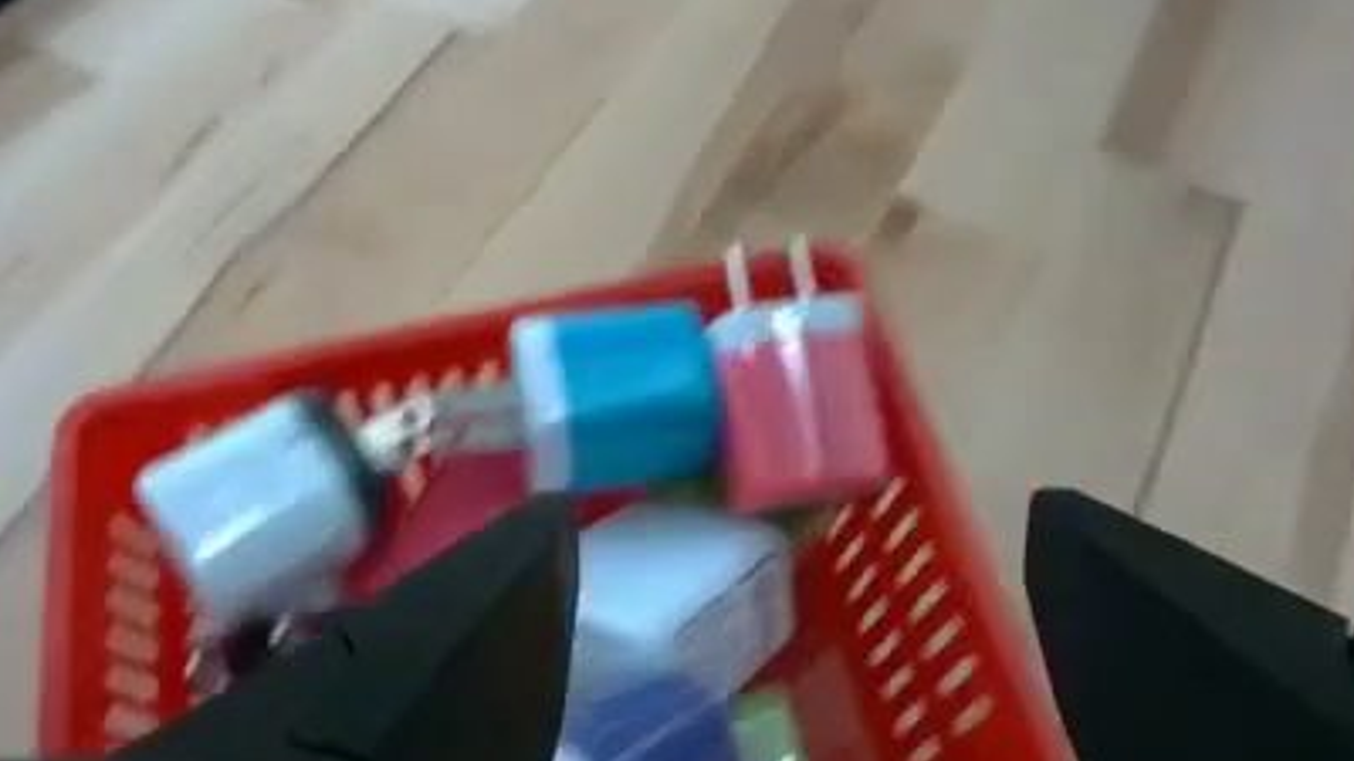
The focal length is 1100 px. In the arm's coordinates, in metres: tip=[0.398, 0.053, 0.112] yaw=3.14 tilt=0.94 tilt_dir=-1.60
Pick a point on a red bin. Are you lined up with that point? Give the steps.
Red bin: at (116, 454)
Going straight down, the gripper lands at: (758, 752)
Offset right in the picture ≈ -0.114 m
Offset up in the picture ≈ 0.045 m
Picture right, in the arm's axes = (cos(yaw), sin(yaw)) = (cos(3.14), sin(3.14)) = (-1.000, 0.002)
Picture up, in the arm's axes = (-sin(yaw), cos(yaw)) = (-0.002, -1.000)
Move = offset right × picture right + offset up × picture up = -0.114 × (-1.000, 0.002) + 0.045 × (-0.002, -1.000) = (0.114, -0.045) m
Goal = tip + move = (0.398, 0.053) + (0.114, -0.045) = (0.512, 0.008) m
Distance to move = √(0.114² + (-0.045)²) = 0.123 m
Lined up (within 0.02 m)? 0.123 ≥ 0.02, so no
